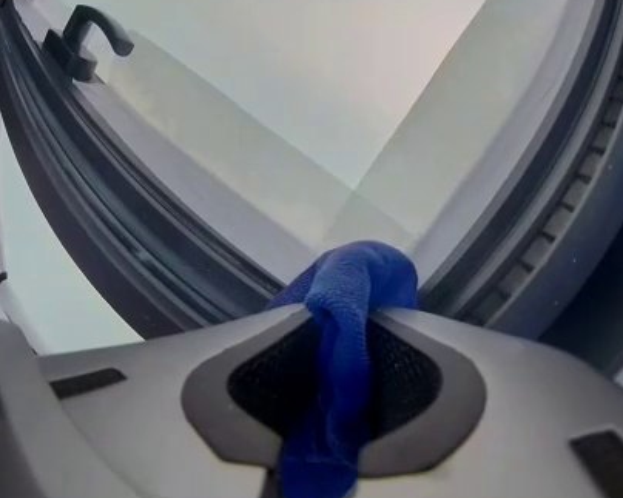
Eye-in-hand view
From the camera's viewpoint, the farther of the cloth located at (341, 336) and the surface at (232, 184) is the surface at (232, 184).
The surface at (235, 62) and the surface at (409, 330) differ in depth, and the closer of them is the surface at (409, 330).
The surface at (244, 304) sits 0.12 metres from the camera.
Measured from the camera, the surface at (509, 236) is 0.09 metres away.
